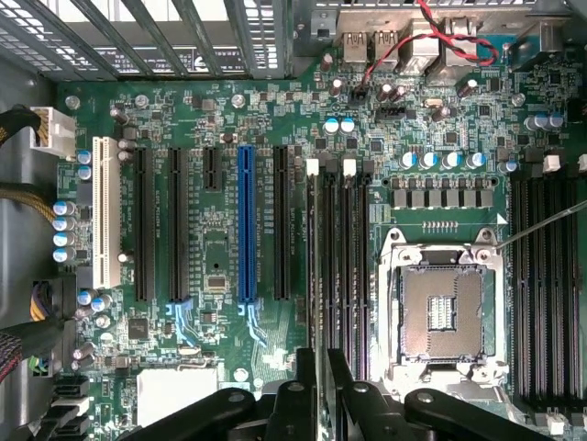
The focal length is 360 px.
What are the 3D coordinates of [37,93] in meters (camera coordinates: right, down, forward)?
(-0.151, -0.077, 0.210)

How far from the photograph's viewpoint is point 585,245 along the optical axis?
0.22 metres

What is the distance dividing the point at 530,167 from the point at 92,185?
0.829 feet

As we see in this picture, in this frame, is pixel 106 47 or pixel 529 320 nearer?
pixel 106 47

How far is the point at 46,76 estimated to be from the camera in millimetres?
212

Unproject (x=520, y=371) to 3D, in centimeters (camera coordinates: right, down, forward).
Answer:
(13.7, 8.8, 21.4)

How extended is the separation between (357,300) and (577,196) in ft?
0.49

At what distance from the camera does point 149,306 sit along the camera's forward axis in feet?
0.72

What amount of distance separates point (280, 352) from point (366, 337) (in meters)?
0.05

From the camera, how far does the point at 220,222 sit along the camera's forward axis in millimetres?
219

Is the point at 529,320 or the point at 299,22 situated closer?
the point at 299,22

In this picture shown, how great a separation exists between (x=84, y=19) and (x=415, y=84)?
178 mm

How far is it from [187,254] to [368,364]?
126mm

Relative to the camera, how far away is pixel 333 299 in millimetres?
215

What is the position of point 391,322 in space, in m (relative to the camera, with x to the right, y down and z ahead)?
(0.059, 0.059, 0.217)

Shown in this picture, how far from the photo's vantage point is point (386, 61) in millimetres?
204

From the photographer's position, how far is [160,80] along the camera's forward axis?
220 millimetres

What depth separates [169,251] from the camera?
210mm

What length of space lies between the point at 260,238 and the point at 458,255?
0.12 metres

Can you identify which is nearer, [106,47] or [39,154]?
[106,47]

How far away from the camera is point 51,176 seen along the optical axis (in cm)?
21.7
